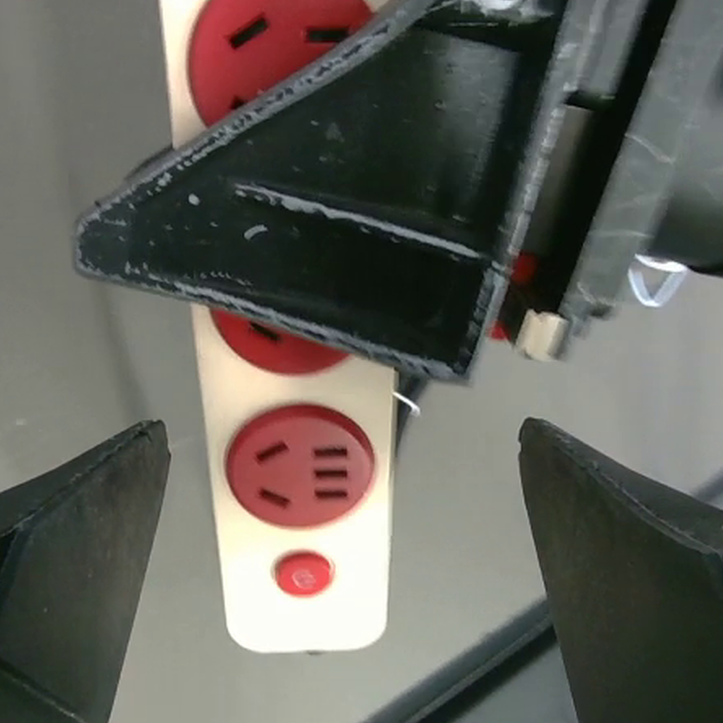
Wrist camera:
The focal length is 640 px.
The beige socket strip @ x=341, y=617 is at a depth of eighteen centimetres.
